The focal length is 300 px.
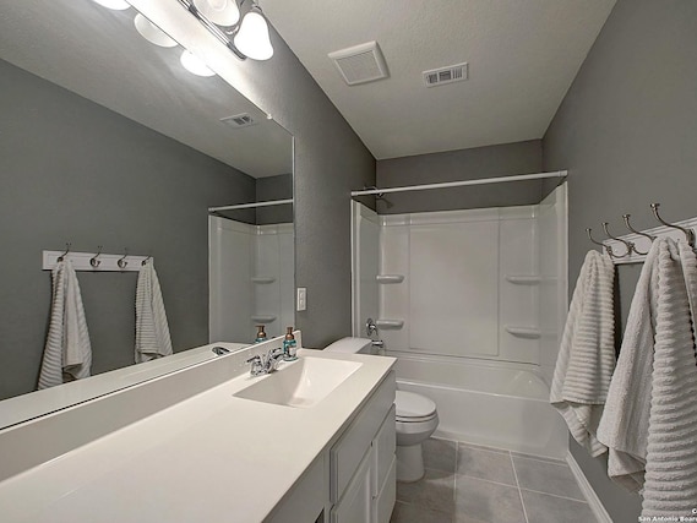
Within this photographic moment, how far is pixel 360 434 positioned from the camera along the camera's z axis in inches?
38.7

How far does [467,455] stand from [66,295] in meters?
2.38

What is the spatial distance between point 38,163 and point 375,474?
1.39 m

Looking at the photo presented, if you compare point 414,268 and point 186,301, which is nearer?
point 186,301

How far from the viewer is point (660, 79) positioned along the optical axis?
994mm

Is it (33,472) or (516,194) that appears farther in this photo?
(516,194)

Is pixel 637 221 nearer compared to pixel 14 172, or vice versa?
pixel 14 172

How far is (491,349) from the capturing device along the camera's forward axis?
2.72 m

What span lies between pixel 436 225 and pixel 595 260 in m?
1.65

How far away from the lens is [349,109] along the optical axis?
2160 mm

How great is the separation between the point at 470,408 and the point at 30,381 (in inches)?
92.8

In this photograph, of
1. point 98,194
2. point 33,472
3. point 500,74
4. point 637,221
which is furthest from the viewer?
point 500,74

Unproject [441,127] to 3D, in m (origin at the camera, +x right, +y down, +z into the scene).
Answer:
(0.76, -1.09, 2.42)

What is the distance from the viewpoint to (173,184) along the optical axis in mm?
994

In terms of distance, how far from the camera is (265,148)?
1.40 meters

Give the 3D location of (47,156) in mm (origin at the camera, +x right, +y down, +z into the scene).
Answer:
(-667, -234, 670)

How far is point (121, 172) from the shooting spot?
825 mm

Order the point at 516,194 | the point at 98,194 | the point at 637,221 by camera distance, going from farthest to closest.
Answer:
1. the point at 516,194
2. the point at 637,221
3. the point at 98,194

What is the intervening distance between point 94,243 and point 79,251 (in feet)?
0.13

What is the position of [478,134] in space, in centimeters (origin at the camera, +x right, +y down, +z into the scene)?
(111, -109, 253)

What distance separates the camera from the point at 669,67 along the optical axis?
0.95 meters

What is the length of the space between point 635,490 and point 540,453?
1229 mm

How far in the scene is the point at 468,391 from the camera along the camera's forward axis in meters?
2.21
